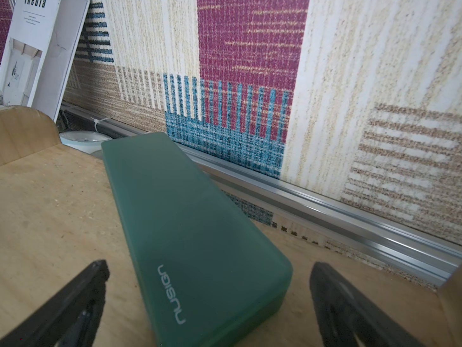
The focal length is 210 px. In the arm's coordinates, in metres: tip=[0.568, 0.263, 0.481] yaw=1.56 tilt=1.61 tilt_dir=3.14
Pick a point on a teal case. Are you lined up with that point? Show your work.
Teal case: at (214, 273)
Going straight down, the gripper lands at: (210, 291)
Error right in the image ≈ 0.002 m
Error up in the image ≈ 0.008 m
Image right, in the arm's axes = (cos(yaw), sin(yaw)) = (cos(1.56), sin(1.56)) = (0.011, 1.000)
Image up, in the arm's axes = (-sin(yaw), cos(yaw)) = (-1.000, 0.011)
Move = error right × image right + error up × image up = 0.002 × (0.011, 1.000) + 0.008 × (-1.000, 0.011) = (-0.008, 0.002) m
New position = tip + move = (0.568, 0.263) + (-0.008, 0.002) = (0.560, 0.265) m
Length of the move = √((-0.008)² + 0.002²) = 0.008 m
Lined up (within 0.02 m)? 0.008 < 0.02, so yes
